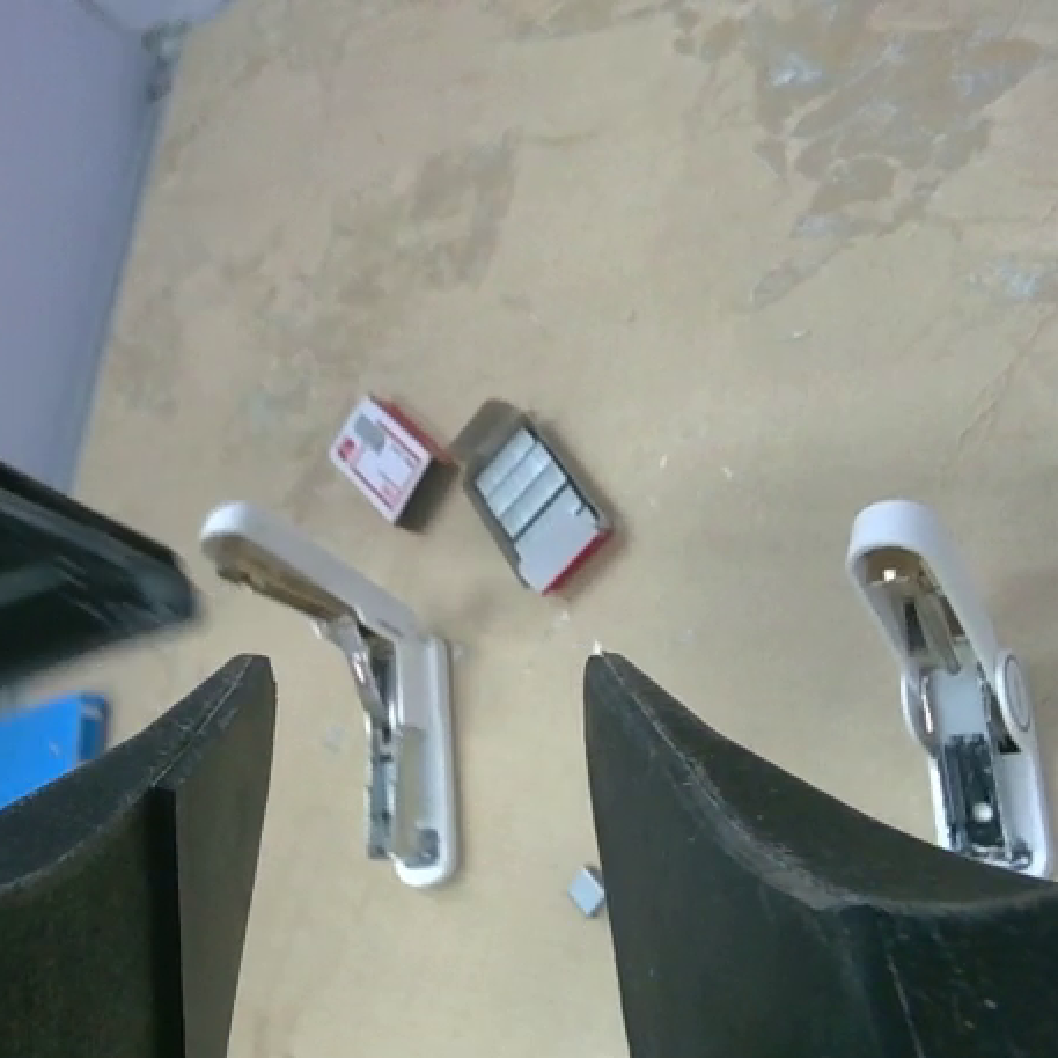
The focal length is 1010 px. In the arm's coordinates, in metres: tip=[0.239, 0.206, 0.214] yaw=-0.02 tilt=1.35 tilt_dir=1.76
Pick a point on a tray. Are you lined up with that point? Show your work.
Tray: pixel (535, 505)
Going straight down, the gripper lands at: (919, 809)
Error right in the picture ≈ -0.127 m
Error up in the picture ≈ 0.132 m
Picture right, in the arm's axes = (cos(yaw), sin(yaw)) = (cos(-0.02), sin(-0.02)) = (1.000, -0.020)
Picture up, in the arm's axes = (-sin(yaw), cos(yaw)) = (0.020, 1.000)
Move = error right × picture right + error up × picture up = -0.127 × (1.000, -0.020) + 0.132 × (0.020, 1.000) = (-0.124, 0.135) m
New position = tip + move = (0.239, 0.206) + (-0.124, 0.135) = (0.115, 0.341) m
Length of the move = √((-0.124)² + 0.135²) = 0.183 m
Lined up (within 0.02 m)? 0.183 ≥ 0.02, so no
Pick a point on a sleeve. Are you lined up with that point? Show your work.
Sleeve: pixel (383, 457)
Going straight down, the gripper lands at: (919, 809)
Error right in the picture ≈ -0.207 m
Error up in the picture ≈ 0.180 m
Picture right, in the arm's axes = (cos(yaw), sin(yaw)) = (cos(-0.02), sin(-0.02)) = (1.000, -0.020)
Picture up, in the arm's axes = (-sin(yaw), cos(yaw)) = (0.020, 1.000)
Move = error right × picture right + error up × picture up = -0.207 × (1.000, -0.020) + 0.180 × (0.020, 1.000) = (-0.203, 0.184) m
New position = tip + move = (0.239, 0.206) + (-0.203, 0.184) = (0.036, 0.390) m
Length of the move = √((-0.203)² + 0.184²) = 0.274 m
Lined up (within 0.02 m)? 0.274 ≥ 0.02, so no
